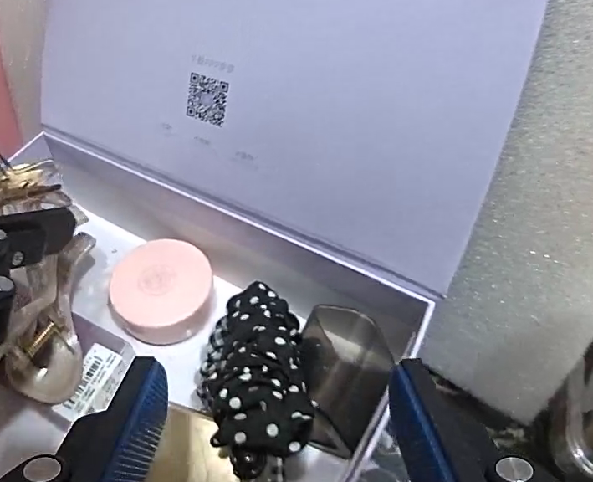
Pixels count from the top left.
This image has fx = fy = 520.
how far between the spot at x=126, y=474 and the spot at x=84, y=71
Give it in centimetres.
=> Around 20.1 centimetres, point to point.
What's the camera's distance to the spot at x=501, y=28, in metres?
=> Roughly 0.140 metres from the viewpoint.
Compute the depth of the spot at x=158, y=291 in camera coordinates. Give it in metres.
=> That's 0.231 metres.
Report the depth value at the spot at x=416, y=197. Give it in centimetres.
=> Close to 17.6 centimetres.
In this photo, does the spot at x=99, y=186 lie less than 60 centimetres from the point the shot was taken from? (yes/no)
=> yes
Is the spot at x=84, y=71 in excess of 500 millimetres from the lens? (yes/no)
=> no
